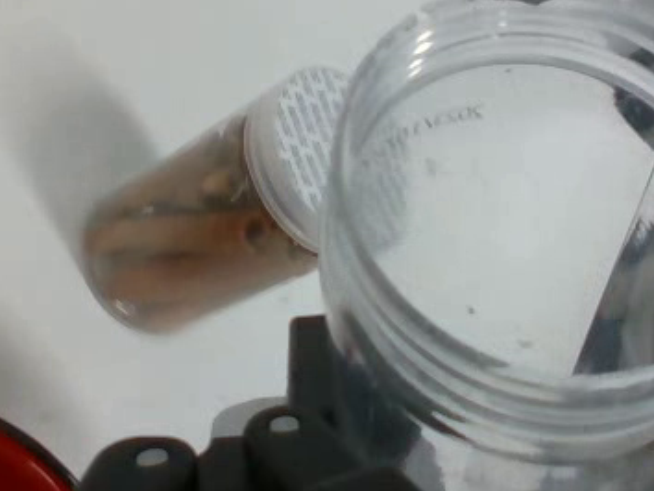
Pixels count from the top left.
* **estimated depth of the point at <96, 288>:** 42.8 centimeters
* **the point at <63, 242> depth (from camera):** 42.8 centimeters
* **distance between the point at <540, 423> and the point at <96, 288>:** 29.8 centimeters
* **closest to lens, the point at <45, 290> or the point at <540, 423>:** The point at <540, 423>
